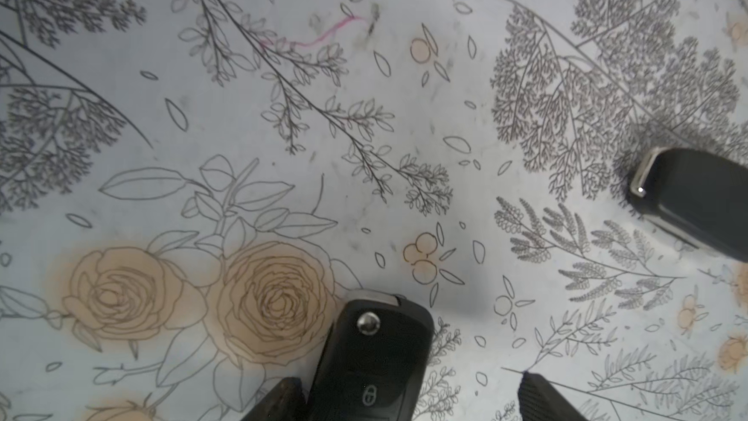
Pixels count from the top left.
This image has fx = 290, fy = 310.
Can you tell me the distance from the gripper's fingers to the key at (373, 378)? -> Distance is 1.5 centimetres.
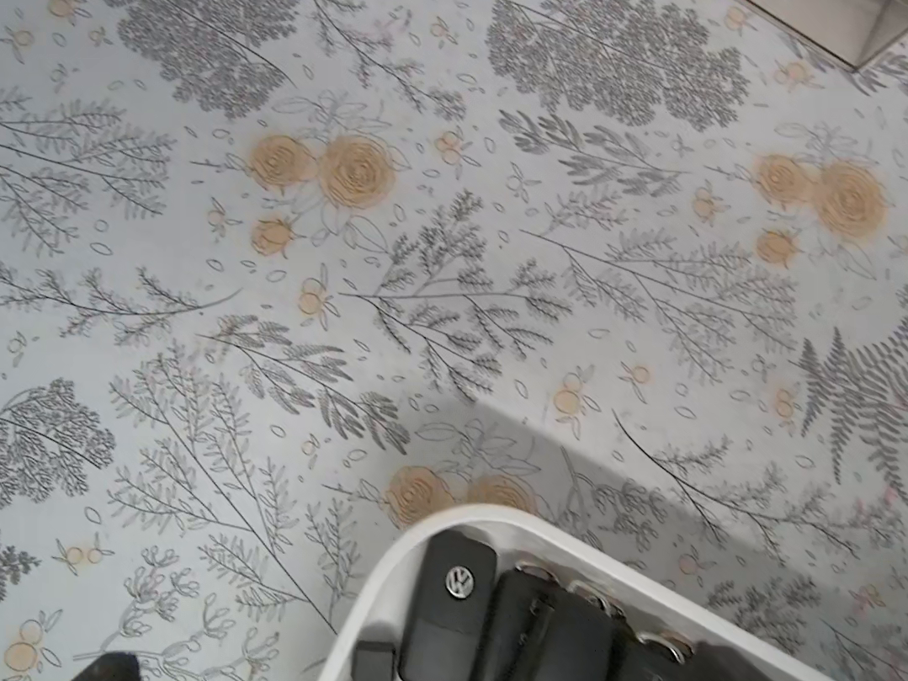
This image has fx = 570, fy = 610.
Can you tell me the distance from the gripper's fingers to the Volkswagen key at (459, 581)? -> Distance is 17.0 centimetres.
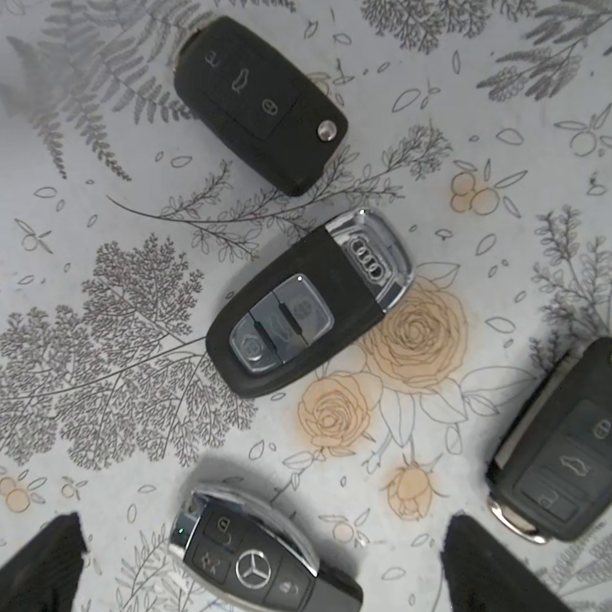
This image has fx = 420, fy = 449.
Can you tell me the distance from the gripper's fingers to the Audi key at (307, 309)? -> Distance is 7.3 centimetres.
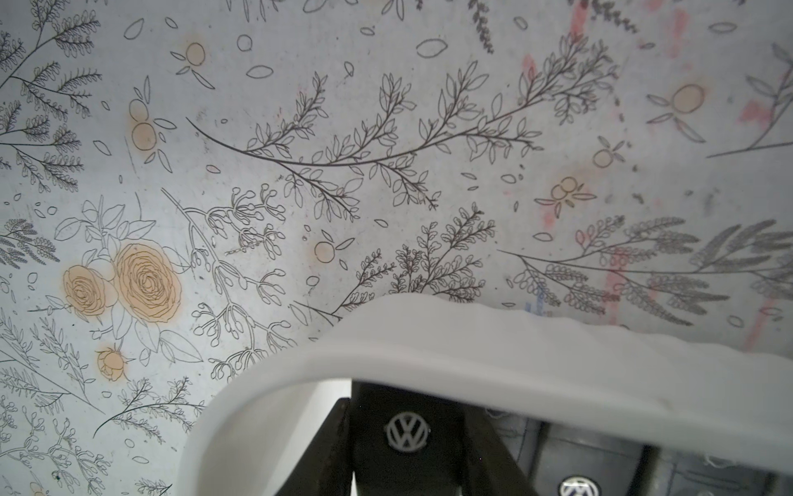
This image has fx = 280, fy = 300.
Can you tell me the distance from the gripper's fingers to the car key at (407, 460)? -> Distance is 2.1 centimetres.
